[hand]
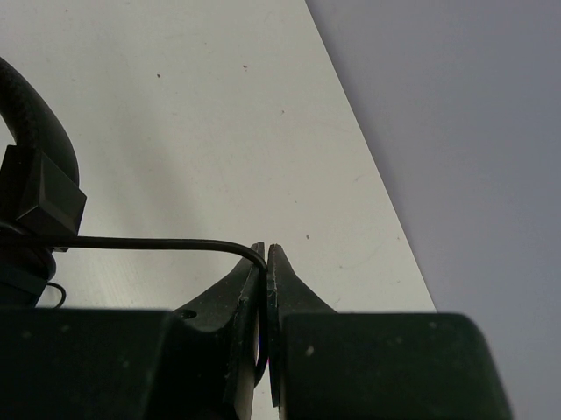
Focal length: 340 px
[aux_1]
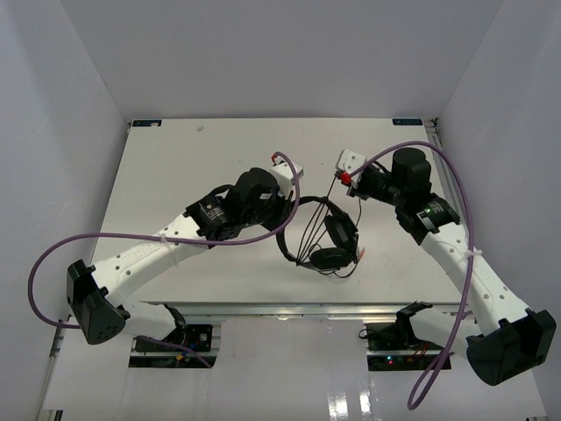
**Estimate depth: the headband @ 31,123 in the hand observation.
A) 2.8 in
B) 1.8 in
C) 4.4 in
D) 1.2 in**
C

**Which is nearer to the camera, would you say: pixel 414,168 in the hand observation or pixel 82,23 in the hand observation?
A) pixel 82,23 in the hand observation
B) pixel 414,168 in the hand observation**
A

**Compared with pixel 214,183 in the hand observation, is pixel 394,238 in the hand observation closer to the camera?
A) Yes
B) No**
B

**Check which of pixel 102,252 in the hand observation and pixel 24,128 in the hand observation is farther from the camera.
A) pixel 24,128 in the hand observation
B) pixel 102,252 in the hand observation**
B

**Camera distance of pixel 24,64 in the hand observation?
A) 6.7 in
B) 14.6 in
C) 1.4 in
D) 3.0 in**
B

